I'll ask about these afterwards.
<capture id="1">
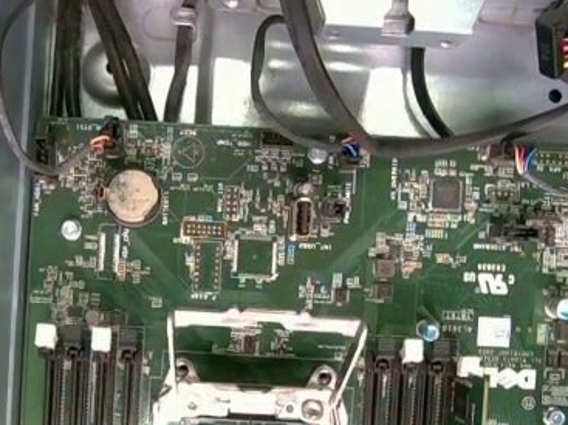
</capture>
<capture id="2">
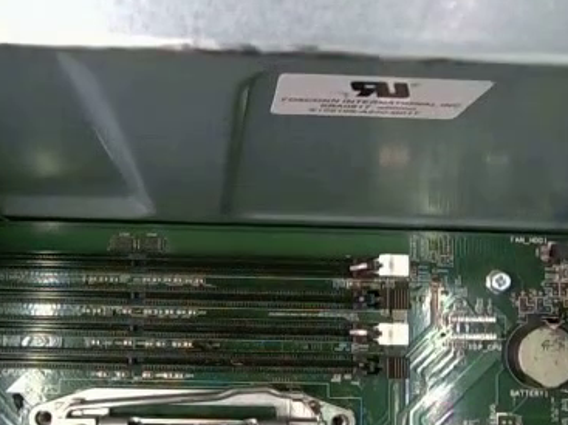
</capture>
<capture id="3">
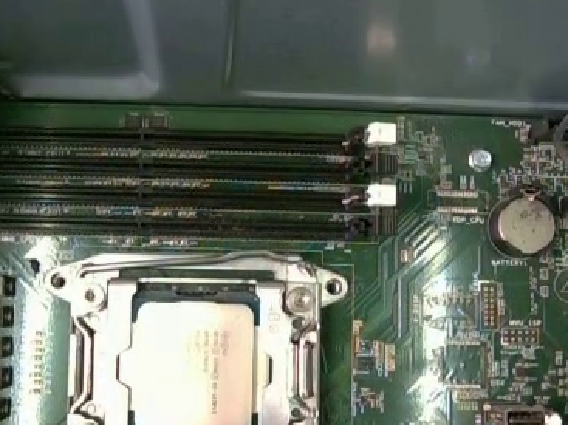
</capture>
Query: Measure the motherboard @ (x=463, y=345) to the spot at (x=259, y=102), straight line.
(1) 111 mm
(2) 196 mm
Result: 1
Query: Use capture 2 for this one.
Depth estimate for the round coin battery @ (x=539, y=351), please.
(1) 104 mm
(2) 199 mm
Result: 2
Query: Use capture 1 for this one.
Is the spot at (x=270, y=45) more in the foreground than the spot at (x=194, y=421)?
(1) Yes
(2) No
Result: 2
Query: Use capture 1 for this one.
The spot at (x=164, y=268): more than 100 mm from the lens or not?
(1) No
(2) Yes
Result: 2
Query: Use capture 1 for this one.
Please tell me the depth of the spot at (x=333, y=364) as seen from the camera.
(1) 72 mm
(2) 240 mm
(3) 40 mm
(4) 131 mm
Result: 2
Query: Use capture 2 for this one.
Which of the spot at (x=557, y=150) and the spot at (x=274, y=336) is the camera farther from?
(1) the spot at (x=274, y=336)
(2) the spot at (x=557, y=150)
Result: 1
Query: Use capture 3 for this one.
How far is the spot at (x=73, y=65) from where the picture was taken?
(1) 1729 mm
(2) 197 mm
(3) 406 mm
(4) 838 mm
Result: 2
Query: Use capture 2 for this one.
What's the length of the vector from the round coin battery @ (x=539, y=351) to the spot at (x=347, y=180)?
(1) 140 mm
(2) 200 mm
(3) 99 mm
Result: 3
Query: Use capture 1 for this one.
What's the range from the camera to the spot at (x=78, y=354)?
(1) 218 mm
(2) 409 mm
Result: 1
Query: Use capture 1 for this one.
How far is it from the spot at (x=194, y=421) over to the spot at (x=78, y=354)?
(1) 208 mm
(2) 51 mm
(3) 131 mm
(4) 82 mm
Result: 2
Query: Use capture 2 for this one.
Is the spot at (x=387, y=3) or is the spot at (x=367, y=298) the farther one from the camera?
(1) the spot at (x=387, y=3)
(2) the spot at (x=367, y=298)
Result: 2
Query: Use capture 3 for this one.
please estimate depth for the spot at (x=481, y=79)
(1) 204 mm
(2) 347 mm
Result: 1
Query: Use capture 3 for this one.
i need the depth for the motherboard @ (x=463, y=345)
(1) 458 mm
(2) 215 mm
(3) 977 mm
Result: 2
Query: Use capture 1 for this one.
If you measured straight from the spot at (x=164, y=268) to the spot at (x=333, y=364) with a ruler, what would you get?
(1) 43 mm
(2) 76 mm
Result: 2
